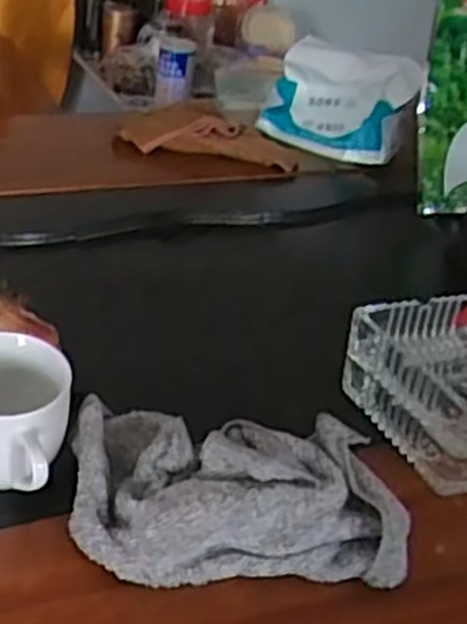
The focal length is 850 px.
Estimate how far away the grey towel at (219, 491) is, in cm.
46.5
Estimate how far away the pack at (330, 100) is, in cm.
96.4
